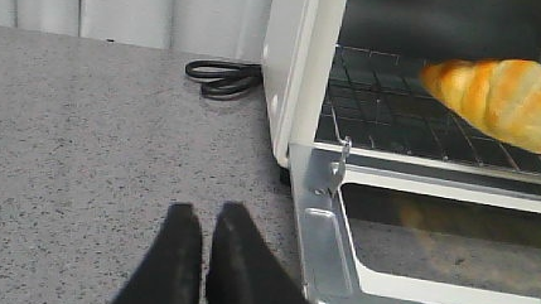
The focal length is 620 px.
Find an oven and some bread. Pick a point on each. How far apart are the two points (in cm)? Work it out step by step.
Oven: pixel (449, 236), depth: about 44.3 cm
Bread: pixel (513, 100), depth: about 41.4 cm
Gap in the image plane: about 10.3 cm
Depth gap = 44.3 - 41.4 = 2.9 cm
Straight-line distance = sqrt(gap in the image plane^2 + depth gap^2) = sqrt(10.3^2 + 2.9^2) = 10.7 cm
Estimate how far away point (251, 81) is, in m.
0.644
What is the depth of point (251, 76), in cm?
64.8
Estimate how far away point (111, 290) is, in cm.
34.8
